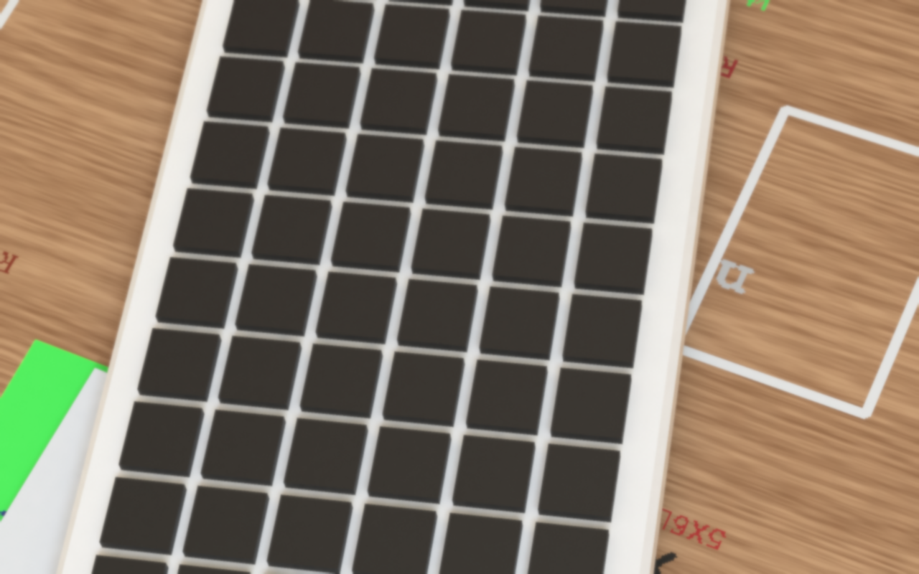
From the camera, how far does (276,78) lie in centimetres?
61.3

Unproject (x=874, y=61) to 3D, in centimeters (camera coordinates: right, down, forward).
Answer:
(10.2, -5.5, 62.1)

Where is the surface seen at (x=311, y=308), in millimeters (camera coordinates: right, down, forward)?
(-34, 5, 583)

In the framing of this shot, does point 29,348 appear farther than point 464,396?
Yes

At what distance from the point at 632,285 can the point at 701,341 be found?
2.5 centimetres

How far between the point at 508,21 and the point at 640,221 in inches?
2.53

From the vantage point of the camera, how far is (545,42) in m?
0.610

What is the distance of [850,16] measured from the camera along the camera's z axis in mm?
628

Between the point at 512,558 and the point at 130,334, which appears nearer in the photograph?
the point at 512,558

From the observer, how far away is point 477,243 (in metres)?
0.584

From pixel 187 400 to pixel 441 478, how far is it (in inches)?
2.49

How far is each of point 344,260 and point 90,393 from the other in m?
0.068

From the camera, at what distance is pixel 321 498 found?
0.559 m

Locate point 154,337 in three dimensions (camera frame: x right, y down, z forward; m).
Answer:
(-0.070, 0.012, 0.580)

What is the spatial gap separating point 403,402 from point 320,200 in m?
0.058

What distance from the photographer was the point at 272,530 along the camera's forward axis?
55.7 cm

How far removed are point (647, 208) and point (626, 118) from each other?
25 millimetres

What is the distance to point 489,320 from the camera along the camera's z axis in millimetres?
574

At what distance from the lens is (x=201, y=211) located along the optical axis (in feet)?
1.955

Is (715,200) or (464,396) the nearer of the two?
(464,396)

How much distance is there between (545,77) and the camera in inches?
23.94
